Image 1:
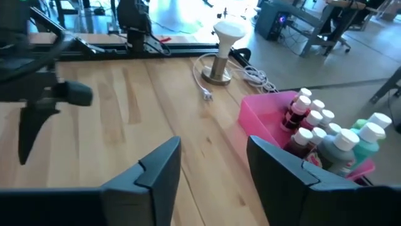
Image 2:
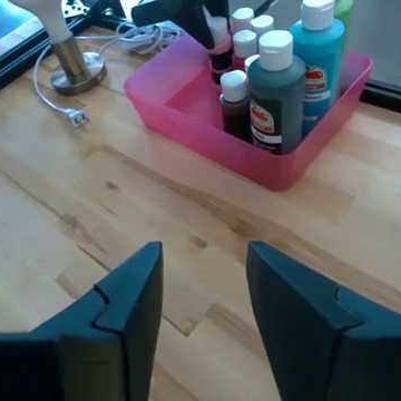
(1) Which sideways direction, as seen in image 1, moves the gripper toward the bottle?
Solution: Right.
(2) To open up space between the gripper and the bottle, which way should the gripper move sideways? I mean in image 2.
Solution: Left.
